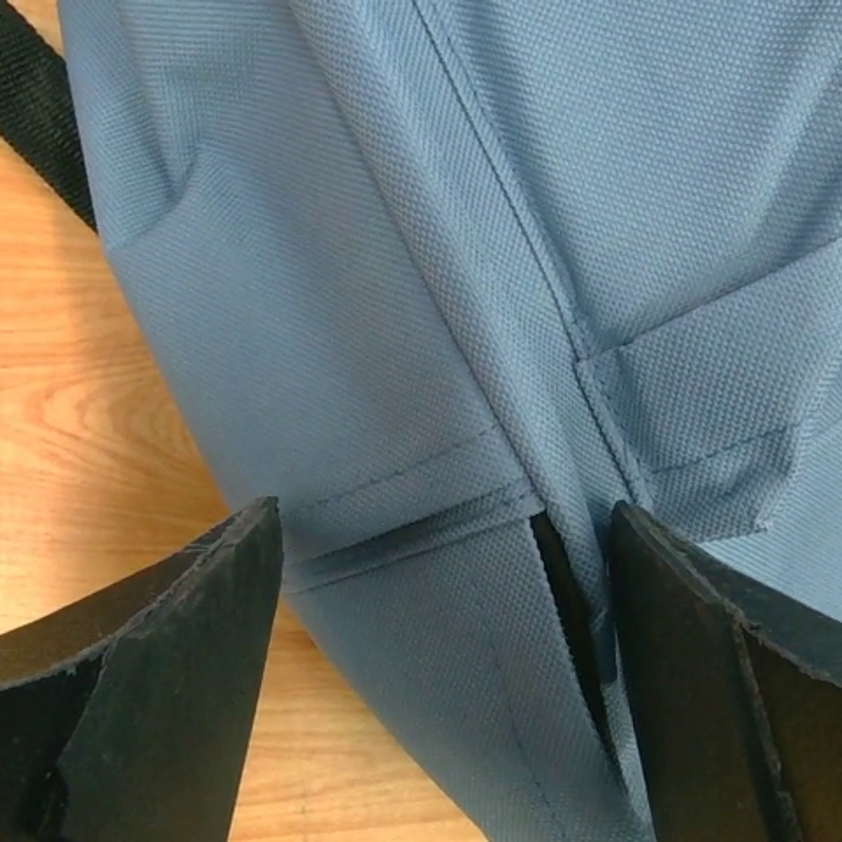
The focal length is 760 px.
the bag at <676, 211> left/right of gripper: Right.
remaining stroke from the gripper tips to the bag at <676, 211>: 29 millimetres.
